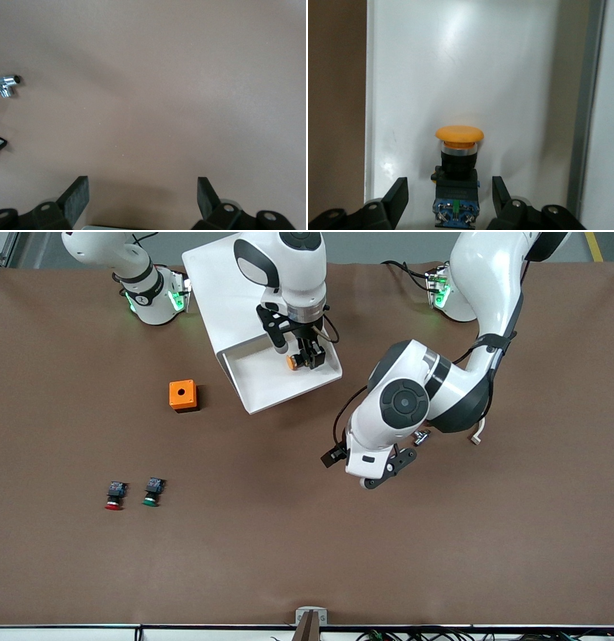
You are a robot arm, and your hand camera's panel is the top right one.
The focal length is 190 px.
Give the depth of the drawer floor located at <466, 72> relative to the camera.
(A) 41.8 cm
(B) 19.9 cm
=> (B) 19.9 cm
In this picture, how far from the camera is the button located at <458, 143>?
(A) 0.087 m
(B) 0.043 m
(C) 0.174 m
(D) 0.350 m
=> (C) 0.174 m
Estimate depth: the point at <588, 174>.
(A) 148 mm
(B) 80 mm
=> (A) 148 mm
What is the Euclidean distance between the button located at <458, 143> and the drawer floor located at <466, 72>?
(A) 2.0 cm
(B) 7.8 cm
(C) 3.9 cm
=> (B) 7.8 cm
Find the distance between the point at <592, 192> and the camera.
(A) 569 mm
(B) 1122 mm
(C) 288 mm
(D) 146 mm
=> (D) 146 mm
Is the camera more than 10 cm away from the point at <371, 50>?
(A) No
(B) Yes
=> (B) Yes
